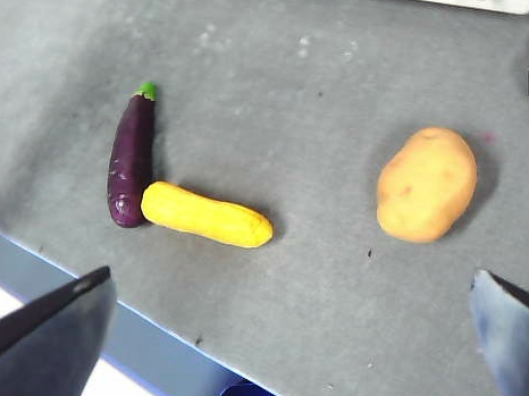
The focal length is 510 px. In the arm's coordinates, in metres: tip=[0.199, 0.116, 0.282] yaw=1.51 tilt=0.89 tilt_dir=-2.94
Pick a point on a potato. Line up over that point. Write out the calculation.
Potato: at (426, 185)
Spot straight below the gripper: (410, 388)
Error right in the image ~ 0.030 m
Error up in the image ~ 0.126 m
Image right, in the arm's axes = (cos(yaw), sin(yaw)) = (cos(1.51), sin(1.51)) = (0.061, 0.998)
Image up, in the arm's axes = (-sin(yaw), cos(yaw)) = (-0.998, 0.061)
Move = error right * image right + error up * image up = 0.030 * (0.061, 0.998) + 0.126 * (-0.998, 0.061) = (-0.124, 0.038) m
Goal = tip + move = (0.199, 0.116) + (-0.124, 0.038) = (0.075, 0.154) m
Distance to move = sqrt((-0.124)**2 + 0.038**2) = 0.130 m
Lined up before moving (within 0.02 m)? 0.130 >= 0.02, so no
